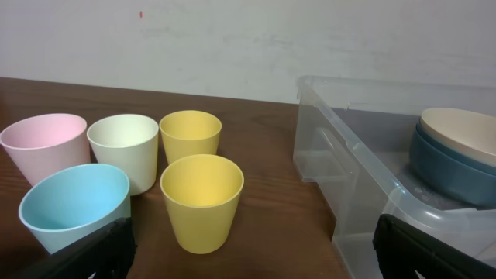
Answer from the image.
1. Comparing the pale white cup at [122, 135] with the white bowl at [462, 129], which one lies closer to the fingertips of the gripper?
the pale white cup
2. Which item is farther from the fingertips of the robot's gripper, the container at [359, 115] or the yellow cup at [202, 179]?
the container
3. Which way, right or left, should the blue bowl at [467, 184] be shifted to be centred horizontally in the image?
left
4. On the screen, to get to the white bowl at [462, 129], which vertical direction does the blue bowl at [467, 184] need to take?
up
5. would the gripper's fingertips end up short of the blue bowl at [467, 184] after going 40cm forward?
nope
